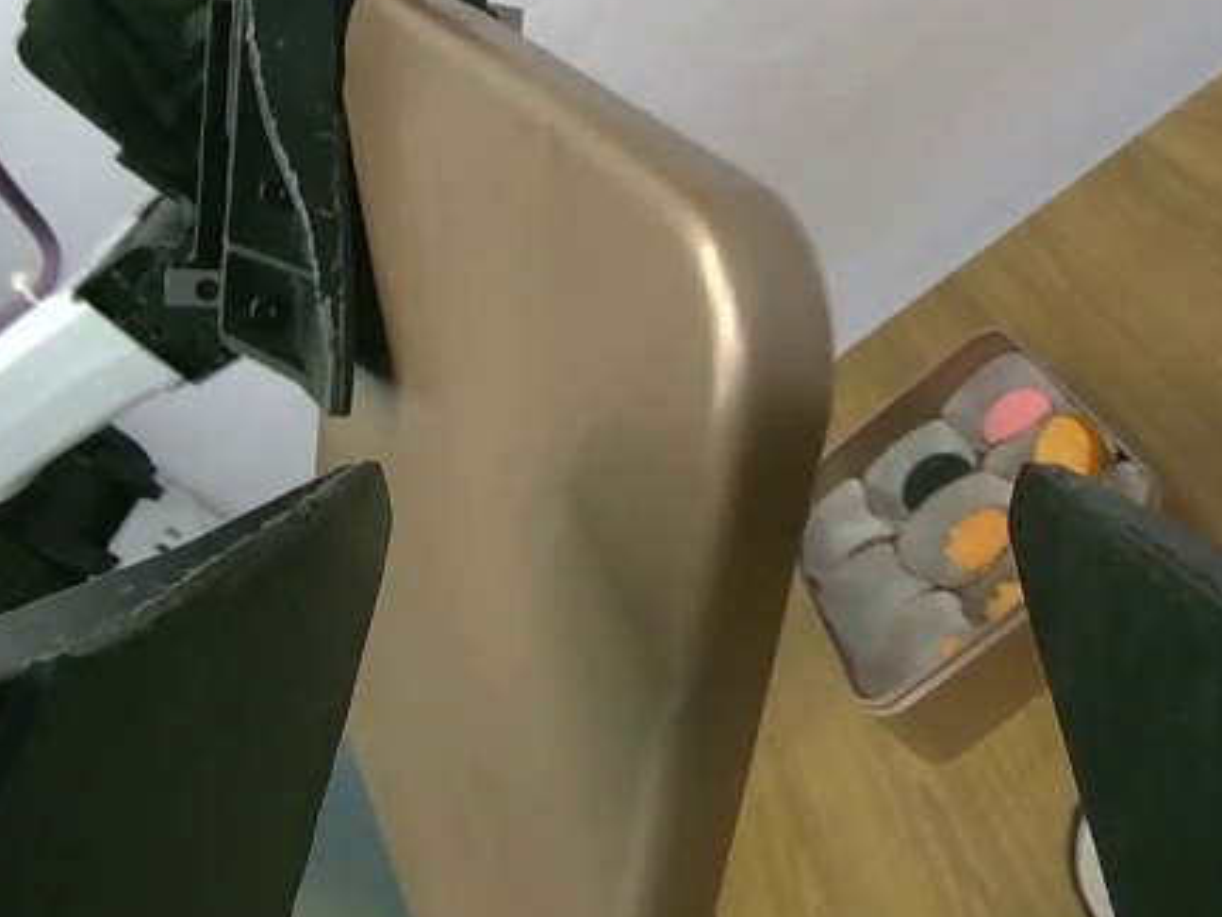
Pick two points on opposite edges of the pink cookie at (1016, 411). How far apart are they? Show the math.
Real span ≈ 4.3 cm
Endpoints: (982, 435), (1043, 394)
Apparent span = √((1043 - 982)² + (435 - 394)²) = 73 px
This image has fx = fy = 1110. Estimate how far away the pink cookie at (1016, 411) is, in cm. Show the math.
Distance = focal length × real span / apparent span = 1110 × 4.3 / 73 = 65.4 cm
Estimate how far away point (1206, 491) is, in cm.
56.3
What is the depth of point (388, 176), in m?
0.22
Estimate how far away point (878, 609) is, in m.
0.62
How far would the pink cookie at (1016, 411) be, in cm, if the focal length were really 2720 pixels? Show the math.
Distance = focal length × real span / apparent span = 2720 × 4.3 / 73 = 160.2 cm
